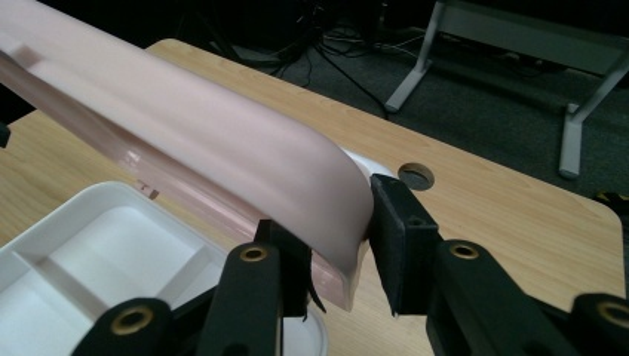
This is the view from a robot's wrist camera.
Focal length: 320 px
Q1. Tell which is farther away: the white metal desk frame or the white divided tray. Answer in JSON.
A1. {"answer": "white metal desk frame"}

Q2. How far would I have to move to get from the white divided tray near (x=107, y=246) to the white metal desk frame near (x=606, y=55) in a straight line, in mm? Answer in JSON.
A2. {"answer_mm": 1794}

